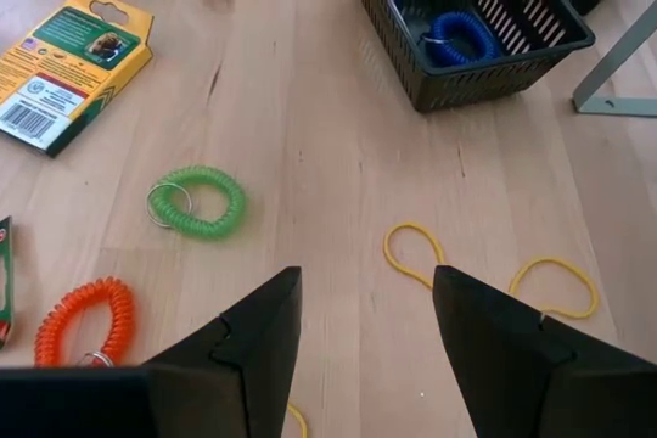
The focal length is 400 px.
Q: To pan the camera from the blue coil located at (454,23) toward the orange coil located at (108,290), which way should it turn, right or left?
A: left
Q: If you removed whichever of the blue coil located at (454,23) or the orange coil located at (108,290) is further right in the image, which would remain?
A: the orange coil
